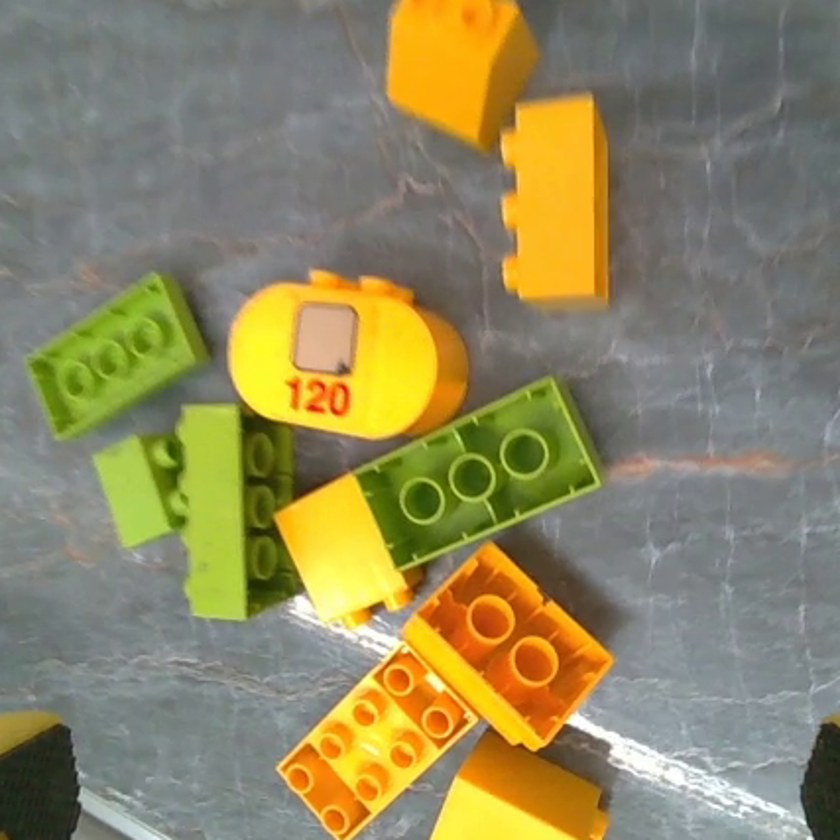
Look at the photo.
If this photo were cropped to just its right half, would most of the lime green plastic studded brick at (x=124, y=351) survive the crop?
no
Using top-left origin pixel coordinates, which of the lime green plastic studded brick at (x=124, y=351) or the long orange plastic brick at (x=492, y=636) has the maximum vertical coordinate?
the long orange plastic brick
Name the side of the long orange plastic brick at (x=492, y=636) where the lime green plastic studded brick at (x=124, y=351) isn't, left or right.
right
